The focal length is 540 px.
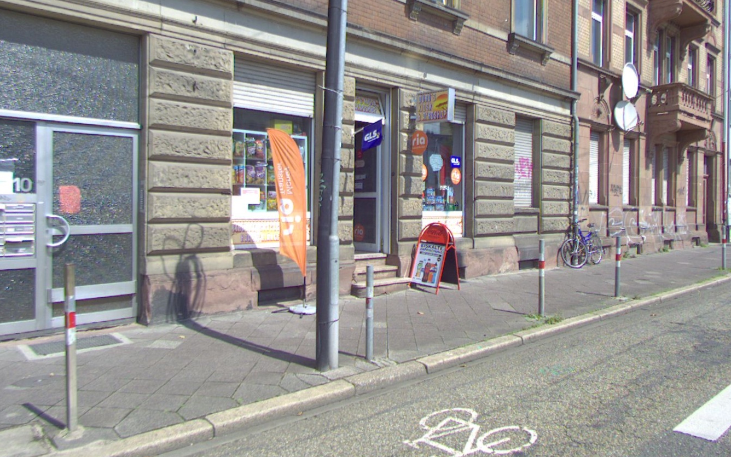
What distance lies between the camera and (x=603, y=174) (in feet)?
49.3

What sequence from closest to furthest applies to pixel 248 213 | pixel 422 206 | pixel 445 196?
pixel 248 213 → pixel 422 206 → pixel 445 196

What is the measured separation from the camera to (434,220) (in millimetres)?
10322

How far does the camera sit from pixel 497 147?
36.4ft

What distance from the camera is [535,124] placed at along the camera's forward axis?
12.5 m

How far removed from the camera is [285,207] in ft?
23.1

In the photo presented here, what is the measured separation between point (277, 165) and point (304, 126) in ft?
4.84

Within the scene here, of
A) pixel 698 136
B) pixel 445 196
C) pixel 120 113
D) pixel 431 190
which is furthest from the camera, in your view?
pixel 698 136

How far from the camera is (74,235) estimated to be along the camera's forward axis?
5911 millimetres

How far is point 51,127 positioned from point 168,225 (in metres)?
1.66

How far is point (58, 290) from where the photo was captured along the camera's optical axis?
5819 millimetres

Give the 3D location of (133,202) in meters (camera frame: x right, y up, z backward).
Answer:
(-2.77, 0.30, -6.38)

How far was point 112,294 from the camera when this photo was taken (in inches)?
245

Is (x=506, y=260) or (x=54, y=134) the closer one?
(x=54, y=134)

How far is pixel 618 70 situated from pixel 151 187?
13.2 meters

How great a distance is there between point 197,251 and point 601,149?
37.4 feet

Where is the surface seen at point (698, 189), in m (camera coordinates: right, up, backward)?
(11.98, 1.37, -20.06)

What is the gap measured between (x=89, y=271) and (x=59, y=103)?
5.96 ft

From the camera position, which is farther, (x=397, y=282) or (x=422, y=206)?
(x=422, y=206)

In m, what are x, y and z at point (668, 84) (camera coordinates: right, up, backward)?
(8.92, 4.09, -16.25)

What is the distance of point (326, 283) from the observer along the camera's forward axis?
808 cm

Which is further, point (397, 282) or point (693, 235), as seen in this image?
point (693, 235)

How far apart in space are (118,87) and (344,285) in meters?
4.14
